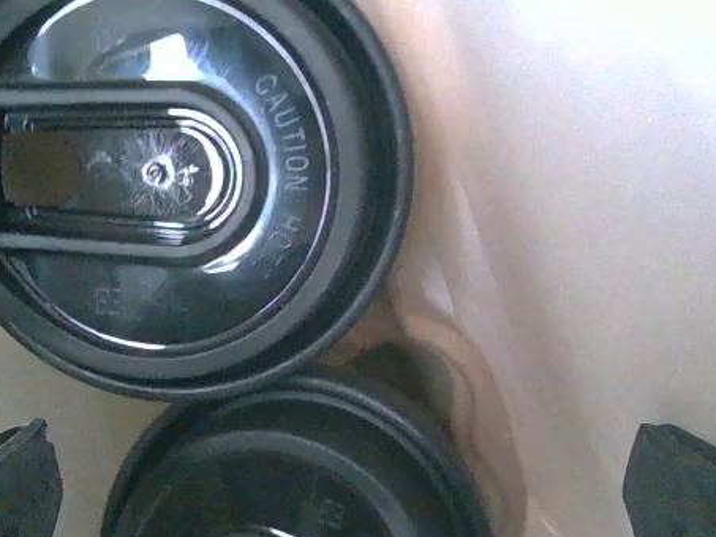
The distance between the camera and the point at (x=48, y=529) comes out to 93 mm.
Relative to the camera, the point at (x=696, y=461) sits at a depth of 80 mm.
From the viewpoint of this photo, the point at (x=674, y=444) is 85 mm away.
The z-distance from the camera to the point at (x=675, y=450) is 84 mm.
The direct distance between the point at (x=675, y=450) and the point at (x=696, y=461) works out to 4 mm.
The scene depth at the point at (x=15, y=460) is 82 mm.
